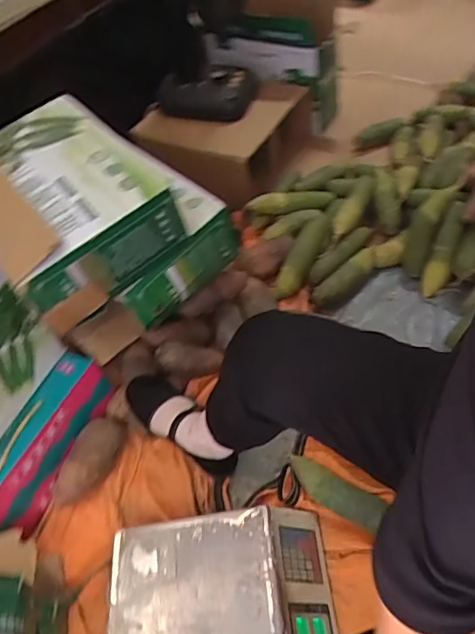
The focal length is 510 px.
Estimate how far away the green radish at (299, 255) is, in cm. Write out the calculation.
Edge pixels: (327, 213), (277, 297)
Actual size ≈ 21.6 cm
Size in pixels = √((327 − 277)² + (297 − 213)²) = 98 px
Distance = focal length × actual size / size in pixels = 510 × 21.6 / 98 = 112.4 cm
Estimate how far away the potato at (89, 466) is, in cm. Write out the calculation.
Edge pixels: (113, 417), (62, 505)
Actual size ≈ 17.5 cm
Size in pixels = √((113 − 62)² + (505 − 417)²) = 102 px
Distance = focal length × actual size / size in pixels = 510 × 17.5 / 102 = 87.5 cm
